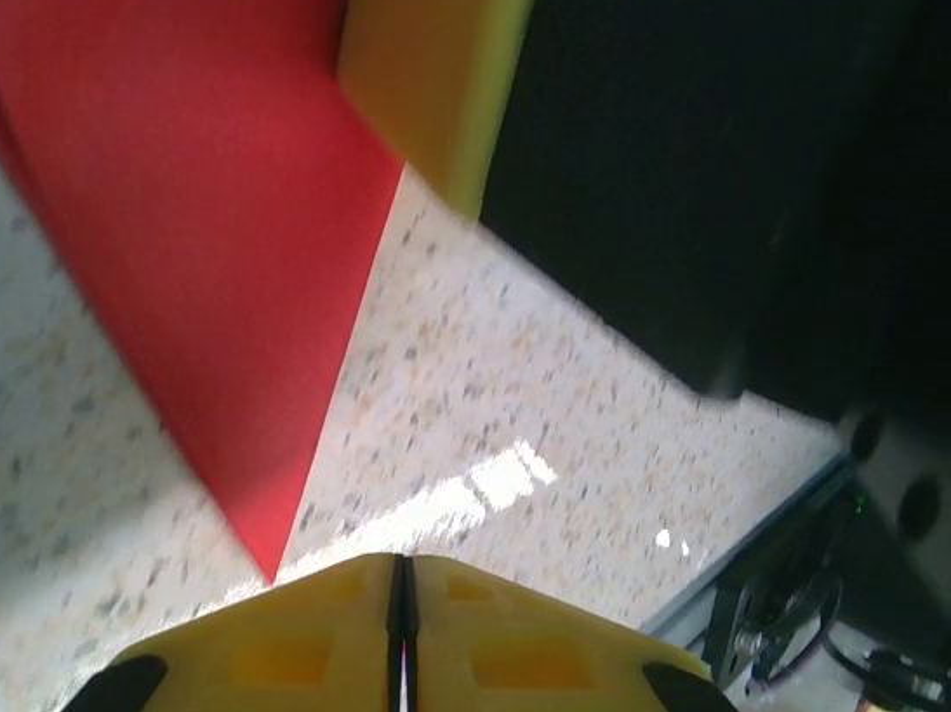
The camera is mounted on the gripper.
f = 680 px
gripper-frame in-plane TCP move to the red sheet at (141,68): Left by 1.3 inches, up by 2.5 inches
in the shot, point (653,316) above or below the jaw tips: Above
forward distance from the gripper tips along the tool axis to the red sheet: 0.8 inches
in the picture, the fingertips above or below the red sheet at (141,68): Below
